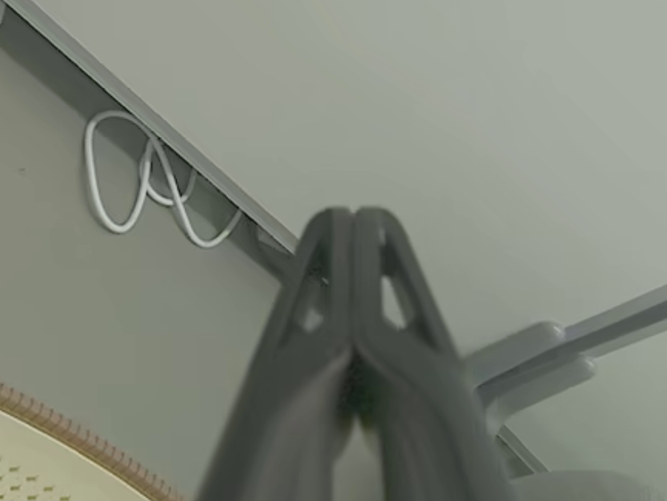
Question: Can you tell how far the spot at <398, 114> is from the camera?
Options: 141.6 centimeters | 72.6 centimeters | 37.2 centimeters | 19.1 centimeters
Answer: 72.6 centimeters

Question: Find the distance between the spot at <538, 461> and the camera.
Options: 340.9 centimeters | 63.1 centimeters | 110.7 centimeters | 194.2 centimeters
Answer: 110.7 centimeters

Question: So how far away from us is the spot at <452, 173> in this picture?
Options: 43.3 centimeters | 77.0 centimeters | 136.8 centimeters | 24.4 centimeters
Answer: 77.0 centimeters

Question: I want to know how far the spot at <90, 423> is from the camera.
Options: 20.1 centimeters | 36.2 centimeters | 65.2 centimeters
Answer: 65.2 centimeters

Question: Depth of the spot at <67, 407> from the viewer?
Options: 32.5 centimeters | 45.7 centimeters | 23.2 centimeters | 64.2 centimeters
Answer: 64.2 centimeters

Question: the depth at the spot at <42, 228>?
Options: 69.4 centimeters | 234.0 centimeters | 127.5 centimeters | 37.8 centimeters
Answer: 69.4 centimeters

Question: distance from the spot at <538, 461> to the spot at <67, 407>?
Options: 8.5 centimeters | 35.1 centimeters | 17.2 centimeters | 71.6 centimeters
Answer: 71.6 centimeters

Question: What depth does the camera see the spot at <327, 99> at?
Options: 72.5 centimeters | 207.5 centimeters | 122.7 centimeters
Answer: 72.5 centimeters

